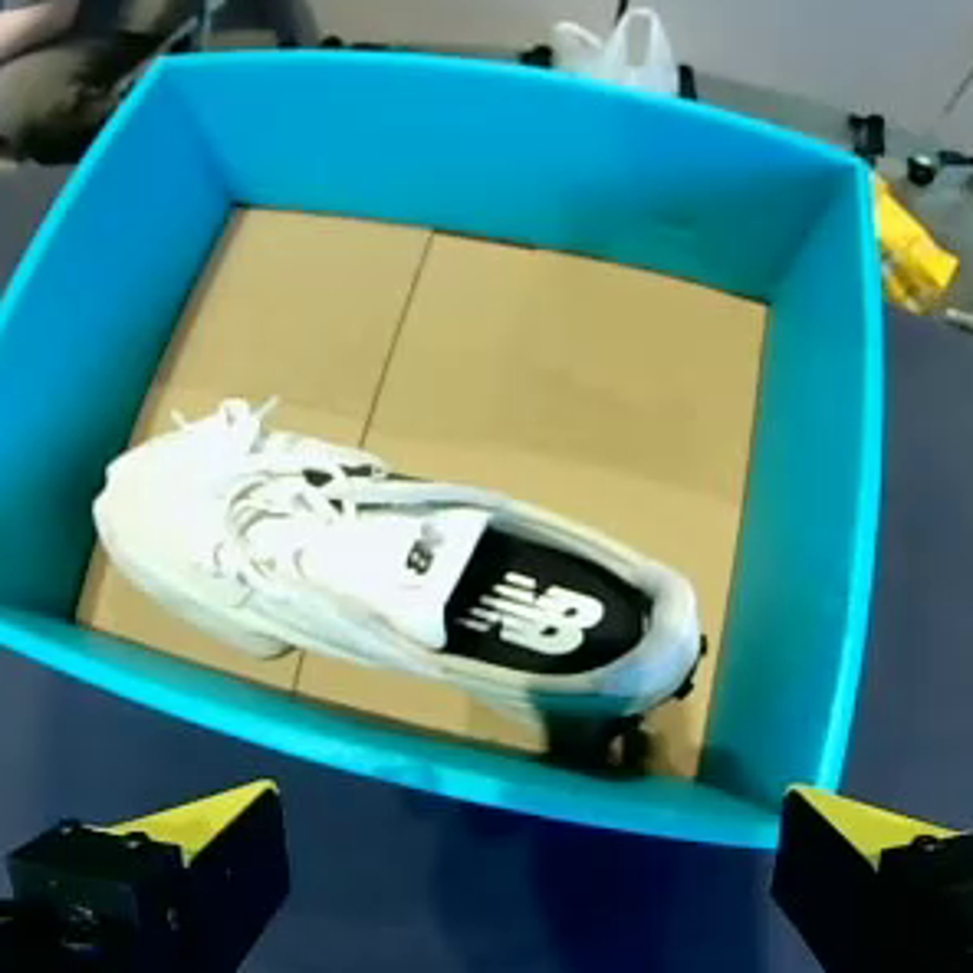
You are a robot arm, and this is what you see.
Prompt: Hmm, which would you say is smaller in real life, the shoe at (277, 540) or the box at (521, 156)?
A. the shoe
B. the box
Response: A

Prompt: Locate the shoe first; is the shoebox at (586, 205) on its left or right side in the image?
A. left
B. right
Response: B

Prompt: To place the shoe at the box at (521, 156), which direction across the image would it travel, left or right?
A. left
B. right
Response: B

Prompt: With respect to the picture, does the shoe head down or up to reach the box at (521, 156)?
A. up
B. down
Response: A

